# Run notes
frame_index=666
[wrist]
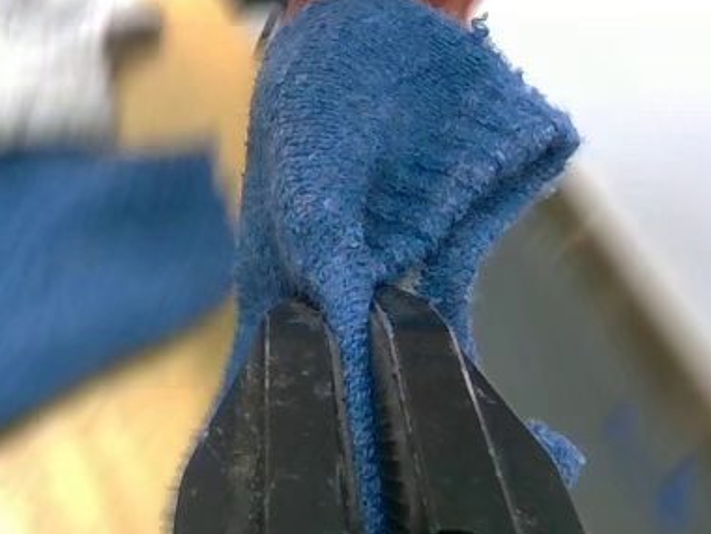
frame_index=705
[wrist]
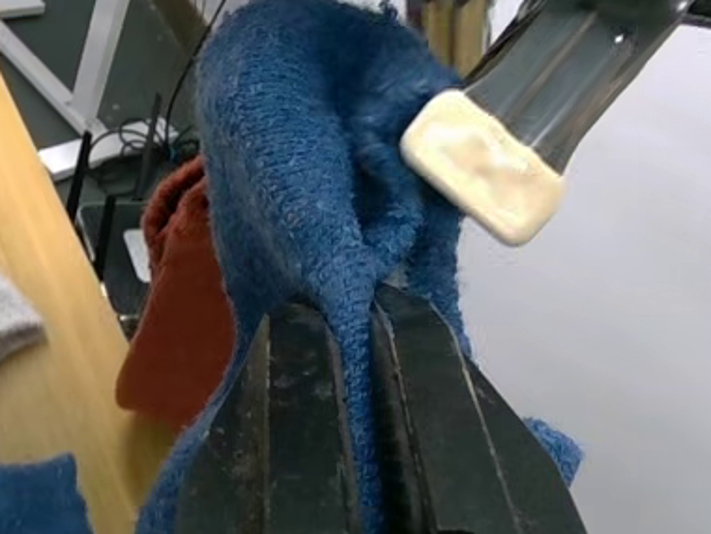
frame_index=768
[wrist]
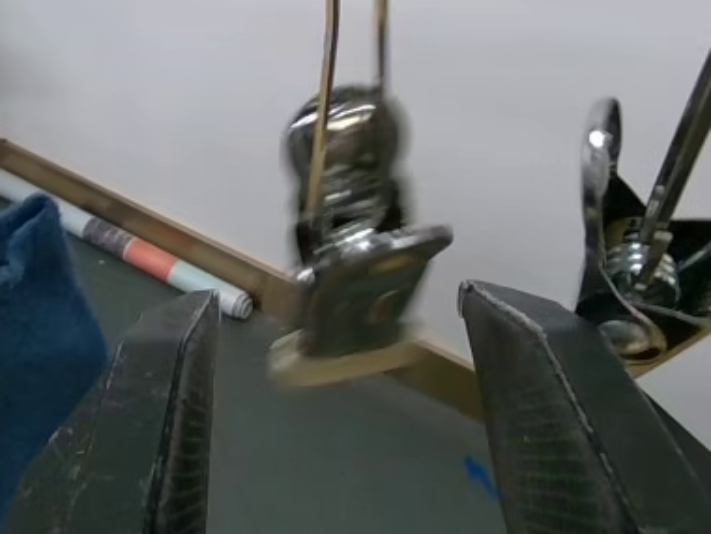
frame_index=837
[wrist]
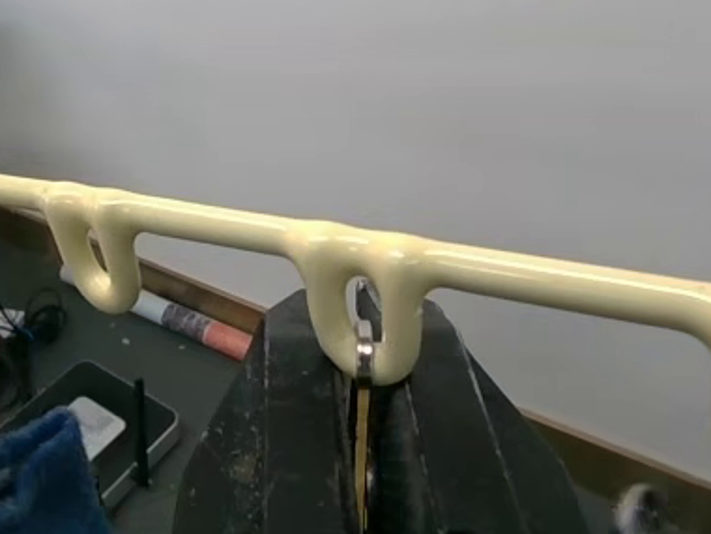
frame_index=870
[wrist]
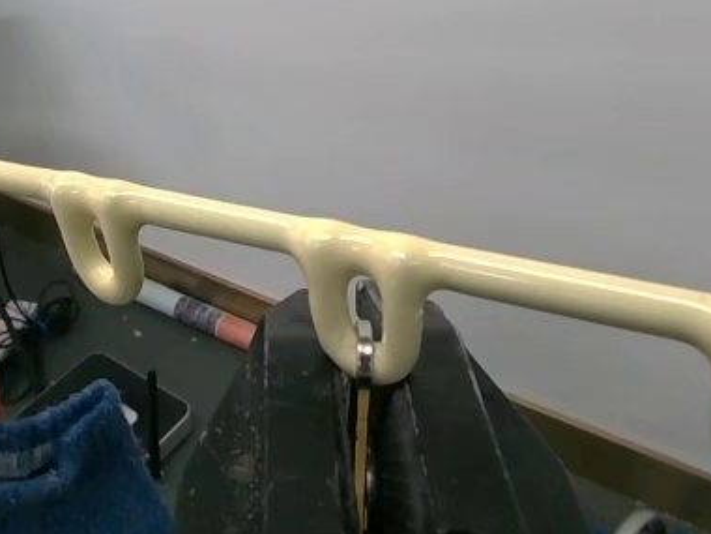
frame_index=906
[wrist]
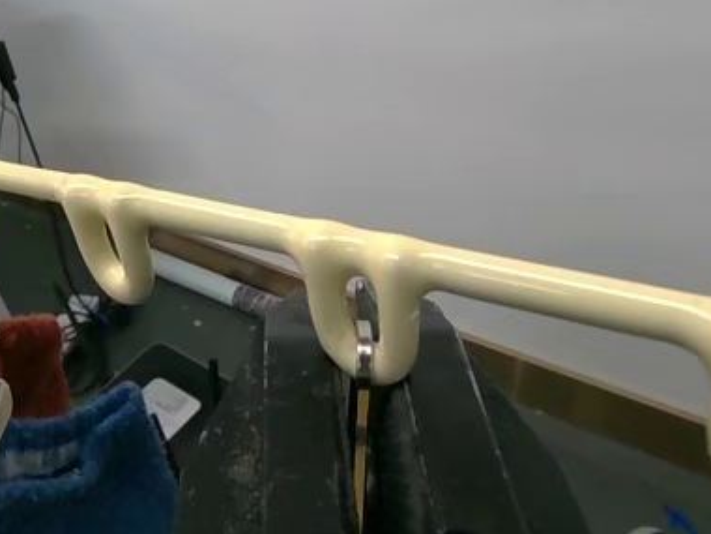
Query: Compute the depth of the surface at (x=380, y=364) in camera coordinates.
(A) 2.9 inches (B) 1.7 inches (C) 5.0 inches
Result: A
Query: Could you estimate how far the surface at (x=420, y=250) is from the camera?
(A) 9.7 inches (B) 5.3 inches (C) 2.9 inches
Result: C
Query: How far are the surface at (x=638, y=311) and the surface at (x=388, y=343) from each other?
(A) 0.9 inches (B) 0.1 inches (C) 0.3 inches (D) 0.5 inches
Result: A
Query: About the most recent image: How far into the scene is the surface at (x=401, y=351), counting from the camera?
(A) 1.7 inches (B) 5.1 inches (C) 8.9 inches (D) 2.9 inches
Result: D
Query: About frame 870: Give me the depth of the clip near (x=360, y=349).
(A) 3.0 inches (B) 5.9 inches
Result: A
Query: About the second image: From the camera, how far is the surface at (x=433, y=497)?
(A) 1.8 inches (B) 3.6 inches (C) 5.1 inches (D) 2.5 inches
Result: D
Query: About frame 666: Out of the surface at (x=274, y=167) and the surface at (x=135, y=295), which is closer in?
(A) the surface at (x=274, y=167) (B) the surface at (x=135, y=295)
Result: A
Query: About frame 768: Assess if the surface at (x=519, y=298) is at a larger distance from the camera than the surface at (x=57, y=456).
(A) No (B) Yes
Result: B
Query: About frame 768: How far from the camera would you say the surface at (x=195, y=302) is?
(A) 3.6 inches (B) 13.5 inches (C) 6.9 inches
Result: A
